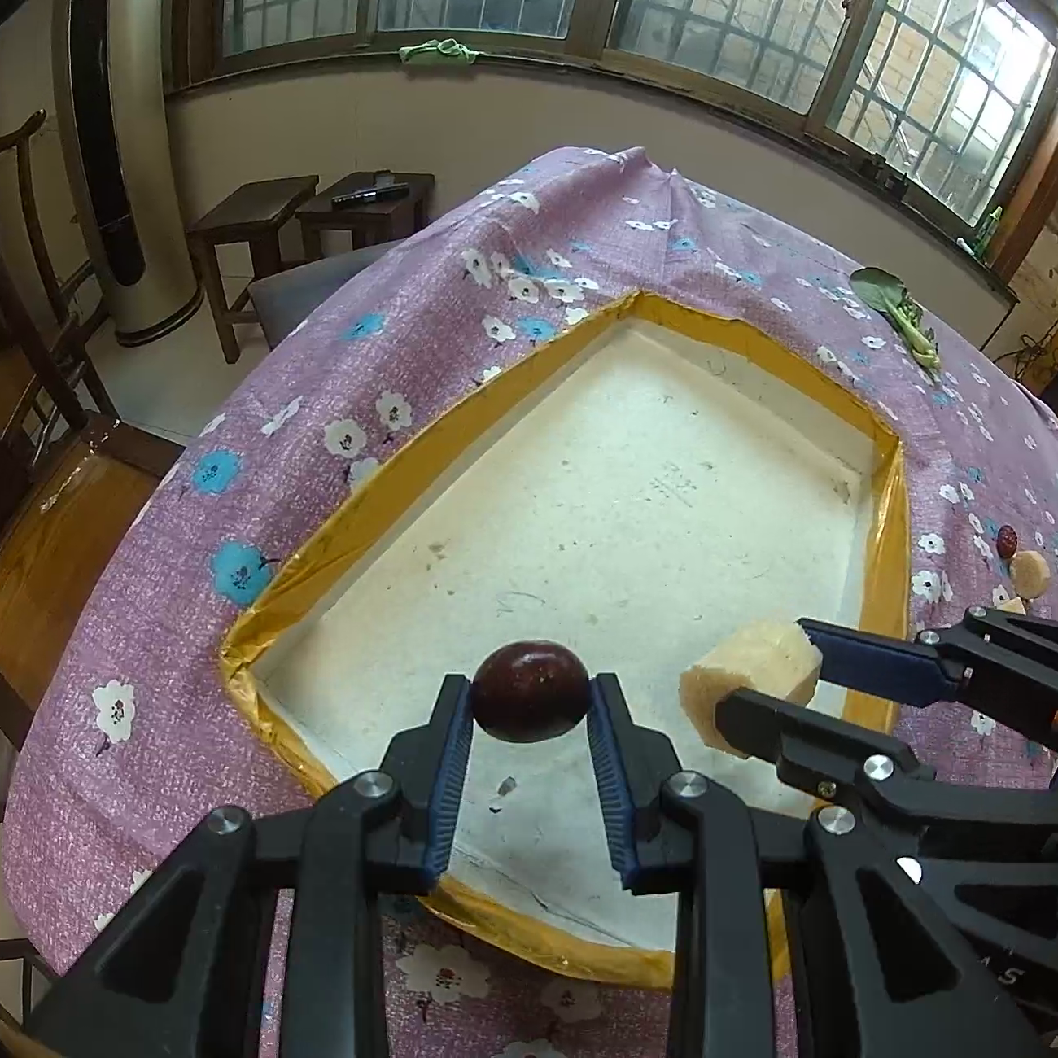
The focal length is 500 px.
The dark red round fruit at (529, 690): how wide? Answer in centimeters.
Close to 2.7 cm.
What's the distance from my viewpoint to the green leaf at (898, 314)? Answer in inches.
It's about 16.1 in away.
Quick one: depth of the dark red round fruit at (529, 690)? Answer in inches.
The dark red round fruit at (529, 690) sits about 4.3 in away.
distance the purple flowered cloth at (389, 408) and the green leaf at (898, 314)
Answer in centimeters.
~57.7 cm
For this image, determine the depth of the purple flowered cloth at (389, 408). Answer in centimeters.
Approximately 20.6 cm.
